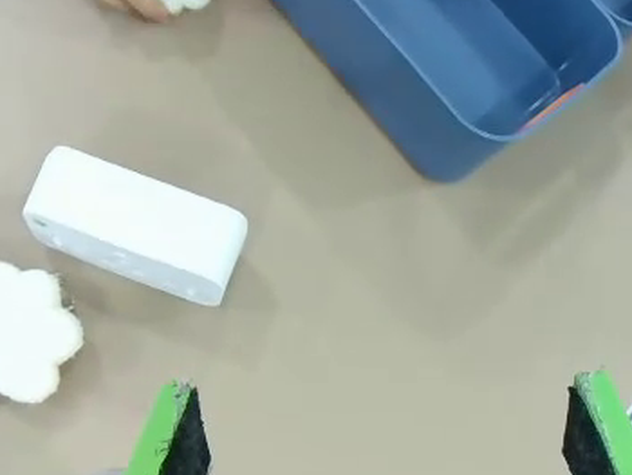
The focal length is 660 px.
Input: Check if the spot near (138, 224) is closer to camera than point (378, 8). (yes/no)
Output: yes
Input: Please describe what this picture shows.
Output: A gripper with green-and-black fingertips is positioned over a beige surface holding a white rounded block-like object, a white scalloped object, and a blue open container, with other items partly visible at the edges.
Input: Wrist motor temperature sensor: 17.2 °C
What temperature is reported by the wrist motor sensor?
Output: The wrist motor sensor reports a temperature of 17.2 °C.
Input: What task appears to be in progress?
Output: The task is not certain, but it may involve picking up items from the surface and placing them in a container.
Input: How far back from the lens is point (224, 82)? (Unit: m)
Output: 0.50
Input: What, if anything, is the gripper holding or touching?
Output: Nothing visible.
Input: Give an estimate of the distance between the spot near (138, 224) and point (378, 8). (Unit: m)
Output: 0.30
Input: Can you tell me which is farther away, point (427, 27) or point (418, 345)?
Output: point (427, 27)
